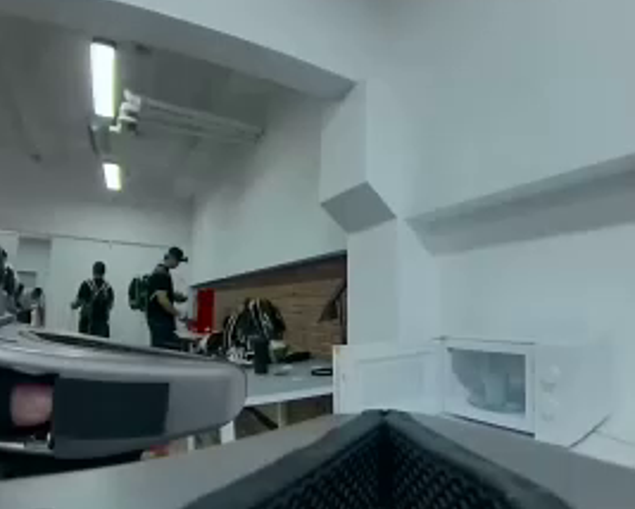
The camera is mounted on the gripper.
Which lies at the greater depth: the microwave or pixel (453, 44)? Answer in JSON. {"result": "pixel (453, 44)"}
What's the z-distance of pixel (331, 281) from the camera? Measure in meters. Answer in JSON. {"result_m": 2.29}
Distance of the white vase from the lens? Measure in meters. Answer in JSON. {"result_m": null}
